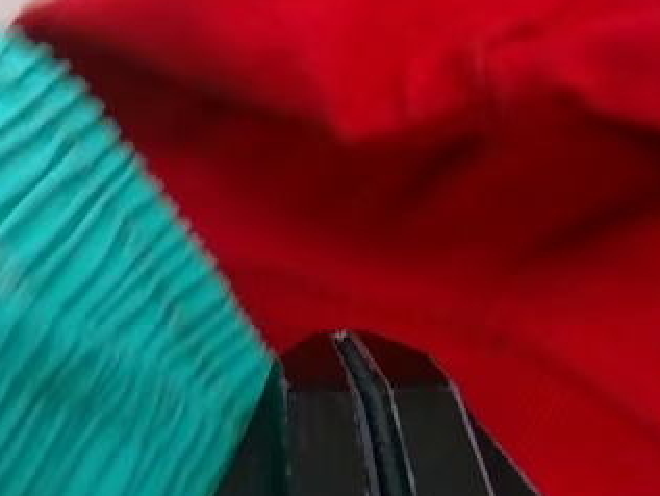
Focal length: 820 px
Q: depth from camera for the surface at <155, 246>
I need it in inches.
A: It's about 3.5 inches away.
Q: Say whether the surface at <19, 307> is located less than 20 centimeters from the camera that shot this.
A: Yes.
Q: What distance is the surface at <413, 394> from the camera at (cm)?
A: It's roughly 7.3 centimeters from the lens.
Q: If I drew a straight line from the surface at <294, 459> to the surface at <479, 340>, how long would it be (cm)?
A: About 3.8 centimeters apart.
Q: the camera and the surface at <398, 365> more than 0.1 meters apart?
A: No.
